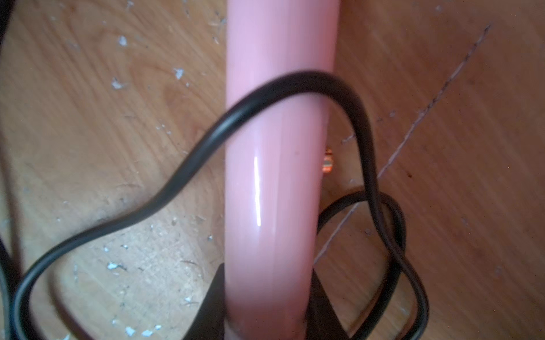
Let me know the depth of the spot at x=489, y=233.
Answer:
Its depth is about 114 mm.
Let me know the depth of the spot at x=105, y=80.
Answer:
Its depth is about 85 mm.
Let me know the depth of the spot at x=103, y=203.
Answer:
Its depth is about 90 mm.
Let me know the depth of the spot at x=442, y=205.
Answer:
Its depth is about 109 mm.
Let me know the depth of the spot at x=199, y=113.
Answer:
Its depth is about 91 mm.
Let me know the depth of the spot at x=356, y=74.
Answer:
Its depth is about 97 mm.
